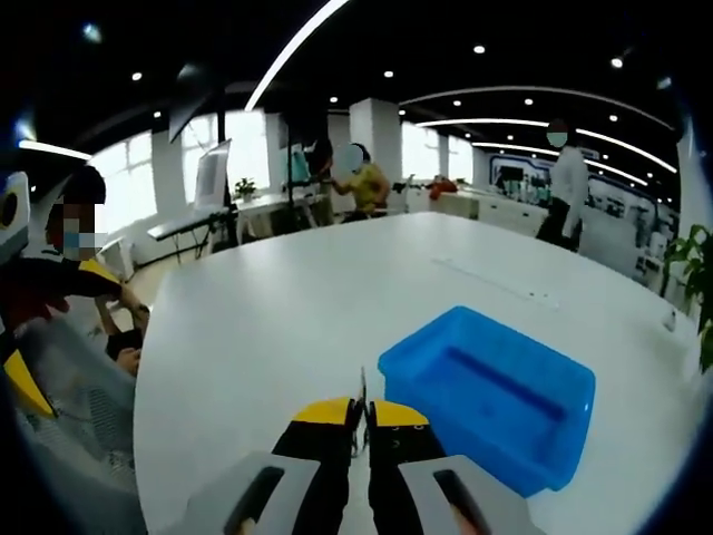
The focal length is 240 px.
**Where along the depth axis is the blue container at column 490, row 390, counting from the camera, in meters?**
0.183 meters.

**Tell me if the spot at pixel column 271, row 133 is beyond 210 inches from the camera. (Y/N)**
N.

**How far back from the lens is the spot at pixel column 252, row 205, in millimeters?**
I'd estimate 1944 millimeters.

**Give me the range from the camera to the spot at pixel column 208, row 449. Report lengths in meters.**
Estimated at 0.129 meters.

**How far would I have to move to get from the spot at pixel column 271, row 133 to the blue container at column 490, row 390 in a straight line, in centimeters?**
approx 493.2 centimeters

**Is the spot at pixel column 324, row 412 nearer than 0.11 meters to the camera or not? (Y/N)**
Y.

